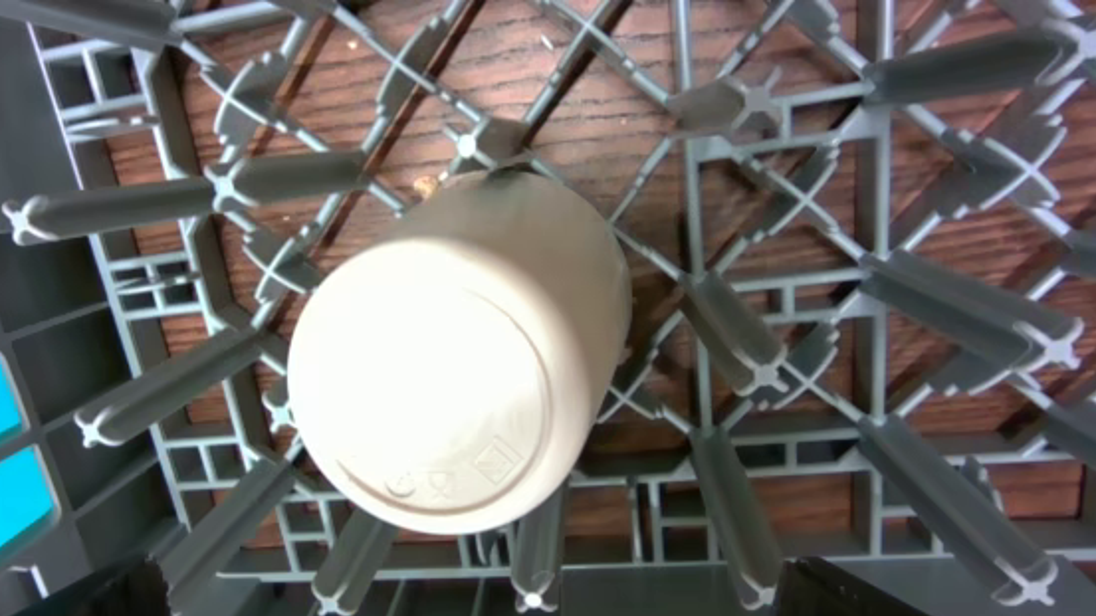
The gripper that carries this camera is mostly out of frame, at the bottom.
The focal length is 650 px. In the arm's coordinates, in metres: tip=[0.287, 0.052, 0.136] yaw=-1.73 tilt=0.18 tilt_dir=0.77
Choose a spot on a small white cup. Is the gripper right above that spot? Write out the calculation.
Small white cup: at (438, 377)
Going straight down, the gripper lands at: (488, 511)
Offset right in the image: about -0.009 m
Offset up in the image: about 0.024 m
Image right, in the arm's axes = (cos(yaw), sin(yaw)) = (cos(-1.73), sin(-1.73)) = (-0.159, -0.987)
Image up, in the arm's axes = (-sin(yaw), cos(yaw)) = (0.987, -0.159)
Move = offset right * image right + offset up * image up = -0.009 * (-0.159, -0.987) + 0.024 * (0.987, -0.159) = (0.025, 0.005) m
New position = tip + move = (0.287, 0.052) + (0.025, 0.005) = (0.312, 0.057) m
Distance to move = sqrt(0.025^2 + 0.005^2) = 0.025 m
Lined up (within 0.02 m)? 0.025 >= 0.02, so no
